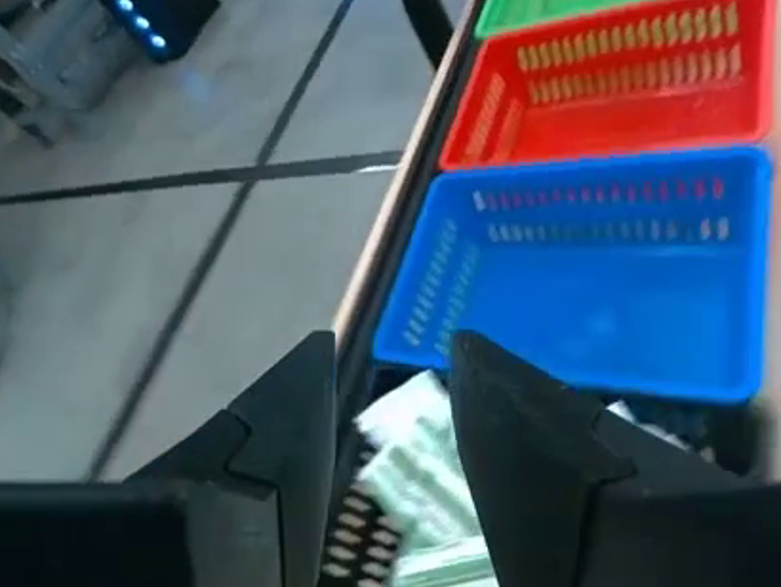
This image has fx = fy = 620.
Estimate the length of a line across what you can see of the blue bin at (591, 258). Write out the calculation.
Physical size ≈ 15.1 cm
Opposite edges: (404, 258), (764, 276)
Size in pixels = sqrt((764 - 404)^2 + (276 - 258)^2) = 360 px
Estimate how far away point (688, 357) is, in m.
0.267
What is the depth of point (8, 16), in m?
3.096
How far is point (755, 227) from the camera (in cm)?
22.7
